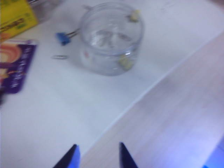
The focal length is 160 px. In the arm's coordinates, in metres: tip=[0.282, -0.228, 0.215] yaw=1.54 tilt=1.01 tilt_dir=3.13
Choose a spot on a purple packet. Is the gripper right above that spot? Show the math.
Purple packet: pixel (15, 66)
Spot straight below the gripper: (110, 164)
Gap right in the image: about -0.167 m
Gap up in the image: about 0.144 m
Image right, in the arm's axes = (cos(yaw), sin(yaw)) = (cos(1.54), sin(1.54)) = (0.031, 1.000)
Image up, in the arm's axes = (-sin(yaw), cos(yaw)) = (-1.000, 0.031)
Move = gap right * image right + gap up * image up = -0.167 * (0.031, 1.000) + 0.144 * (-1.000, 0.031) = (-0.149, -0.163) m
Target = tip + move = (0.282, -0.228) + (-0.149, -0.163) = (0.133, -0.391) m
Length of the move = sqrt((-0.149)^2 + (-0.163)^2) = 0.221 m
Lined up (within 0.02 m)? 0.221 >= 0.02, so no
